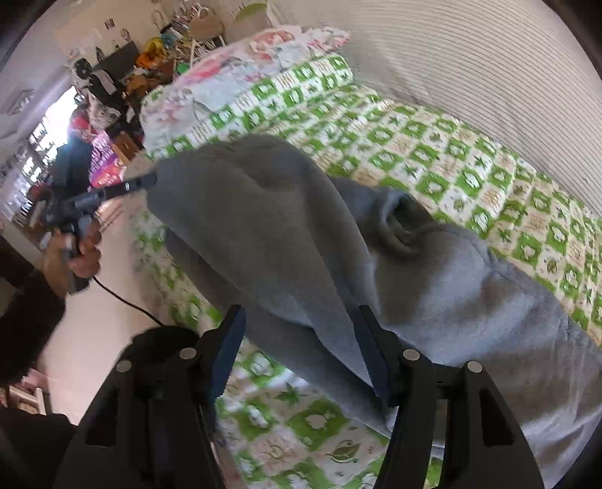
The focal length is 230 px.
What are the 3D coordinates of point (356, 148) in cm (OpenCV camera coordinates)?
(8.4, -14.4, 30.6)

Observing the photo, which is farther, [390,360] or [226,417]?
[226,417]

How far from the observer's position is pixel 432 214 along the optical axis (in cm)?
22.8

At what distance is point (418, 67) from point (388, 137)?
0.209m

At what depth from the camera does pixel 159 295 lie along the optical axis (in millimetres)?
324

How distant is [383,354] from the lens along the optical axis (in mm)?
74

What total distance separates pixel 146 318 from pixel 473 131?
2.068 feet

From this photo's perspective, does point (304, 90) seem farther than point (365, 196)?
Yes

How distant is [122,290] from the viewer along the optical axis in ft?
1.247

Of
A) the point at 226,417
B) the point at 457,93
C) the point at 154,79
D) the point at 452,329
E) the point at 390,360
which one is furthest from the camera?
the point at 154,79

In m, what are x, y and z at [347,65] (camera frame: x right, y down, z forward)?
(0.109, -0.408, 0.390)

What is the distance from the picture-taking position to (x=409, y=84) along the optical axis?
13.80 inches

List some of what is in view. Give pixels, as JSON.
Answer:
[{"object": "pants", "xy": [301, 233]}]

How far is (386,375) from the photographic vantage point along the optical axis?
0.218ft

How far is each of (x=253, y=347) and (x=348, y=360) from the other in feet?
0.375

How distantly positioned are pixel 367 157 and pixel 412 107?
6.61 inches

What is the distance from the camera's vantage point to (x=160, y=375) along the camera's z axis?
0.063 m

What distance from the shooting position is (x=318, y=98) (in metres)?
0.403
